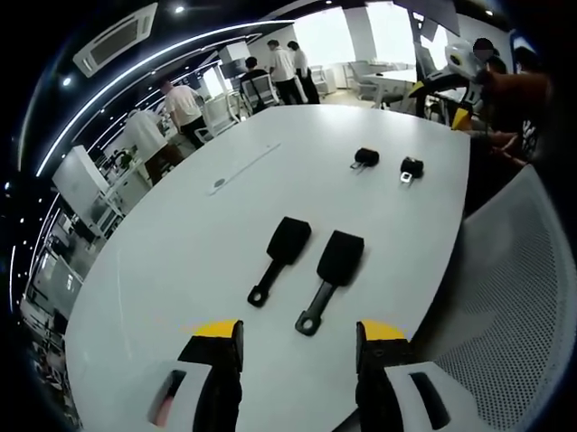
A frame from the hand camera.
(1) Which is farther from the spot the photo was taken from, the point at (228, 117) or the point at (189, 158)?
Solution: The point at (228, 117)
(2) Find the distance between the point at (305, 132) and the point at (235, 224). Use centimetres. A rough figure will do.
Solution: 43 centimetres
(3) Checking: how far is the point at (235, 224) from my camera right now? Use centimetres. A rough figure will do.
Solution: 41 centimetres
(4) The point at (307, 192) — depth? Use centimetres. A rough figure will do.
Solution: 41 centimetres
(5) how far away is the point at (280, 230) from the point at (228, 117)
Use centimetres. A rough figure will do.
Solution: 253 centimetres
(6) Where along the depth axis is the point at (294, 177), counting from the camera? Use centimetres. A rough figure will do.
Solution: 46 centimetres
(7) distance camera the point at (280, 230)
Use centimetres. A rough figure will do.
Solution: 32 centimetres
(8) Range to the point at (305, 132)? Use centimetres. A rough figure will do.
Solution: 63 centimetres
